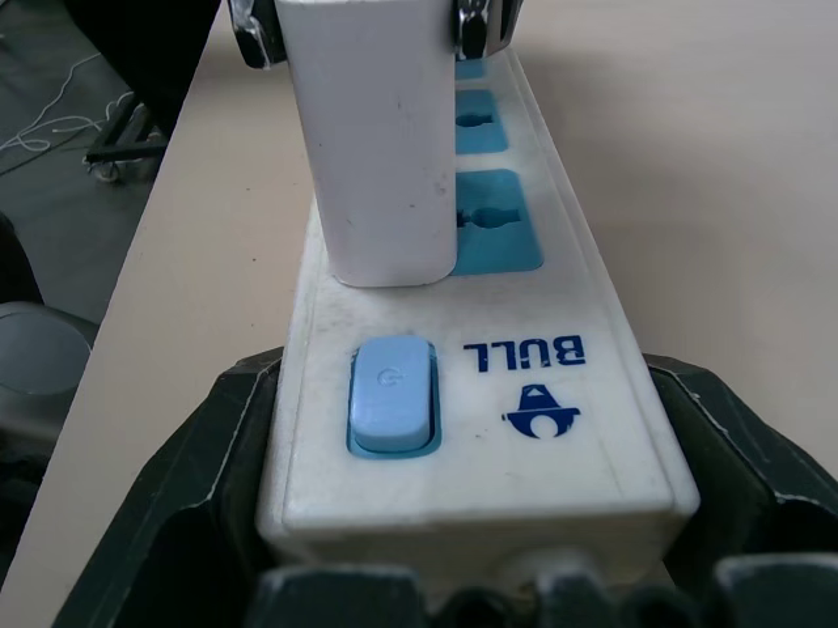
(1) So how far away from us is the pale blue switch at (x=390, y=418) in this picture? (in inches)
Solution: 2.6
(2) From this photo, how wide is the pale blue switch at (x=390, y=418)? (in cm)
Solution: 1.1
